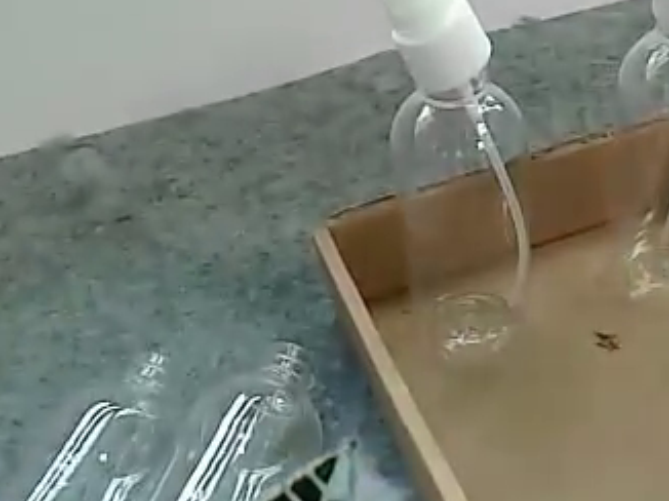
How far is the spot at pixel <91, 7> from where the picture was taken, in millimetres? about 440 millimetres
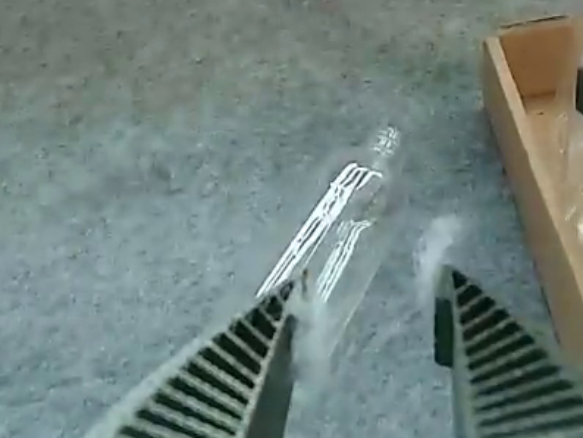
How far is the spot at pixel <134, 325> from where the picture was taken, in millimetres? about 269 millimetres
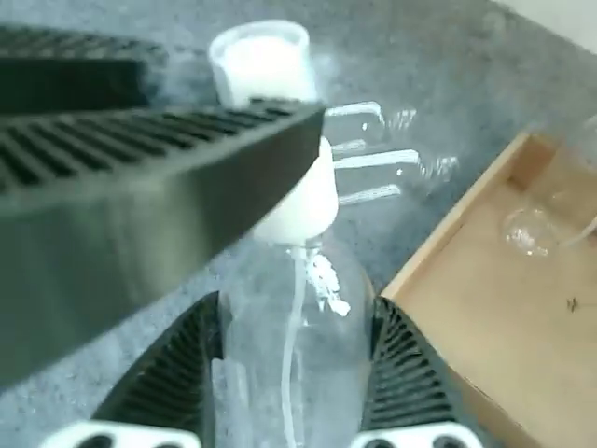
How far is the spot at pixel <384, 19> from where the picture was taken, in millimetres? about 385 millimetres
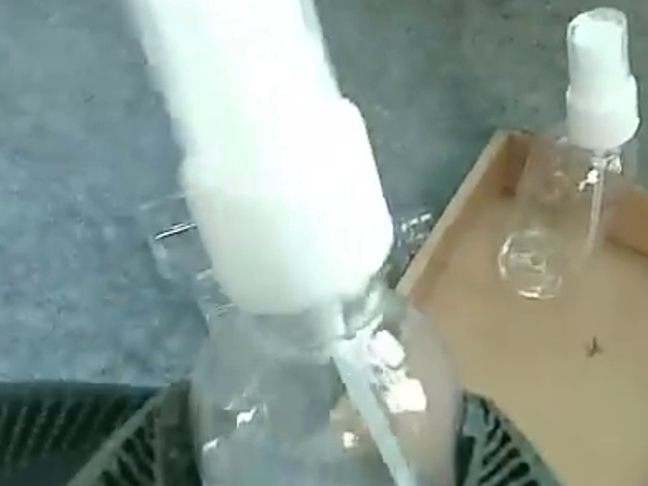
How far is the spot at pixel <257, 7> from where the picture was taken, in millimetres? about 78 millimetres
